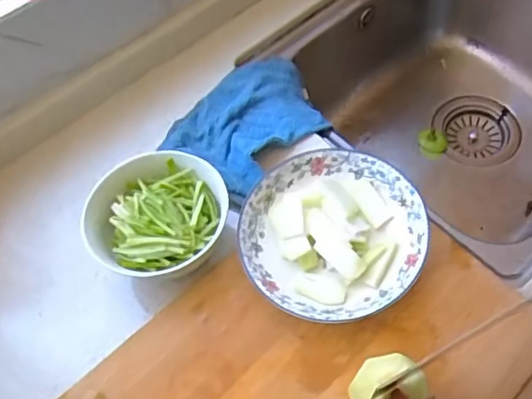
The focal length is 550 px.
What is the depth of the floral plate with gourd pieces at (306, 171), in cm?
52.1
